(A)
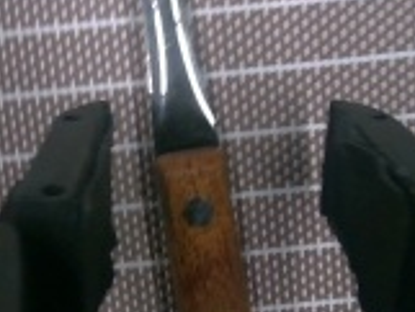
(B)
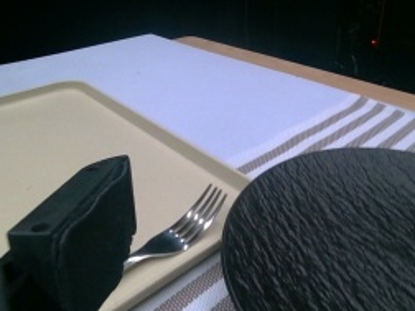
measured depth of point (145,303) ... 20.6 centimetres
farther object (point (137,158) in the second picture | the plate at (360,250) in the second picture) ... Point (137,158) in the second picture
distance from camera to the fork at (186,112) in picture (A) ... 11.2 centimetres
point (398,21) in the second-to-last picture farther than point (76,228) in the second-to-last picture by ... 4.6 centimetres
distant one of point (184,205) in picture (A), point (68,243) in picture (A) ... Point (184,205) in picture (A)
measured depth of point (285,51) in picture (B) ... 181.9 centimetres
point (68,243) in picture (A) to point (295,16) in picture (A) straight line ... 6.8 centimetres
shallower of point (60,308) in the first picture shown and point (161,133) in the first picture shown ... Point (60,308) in the first picture shown
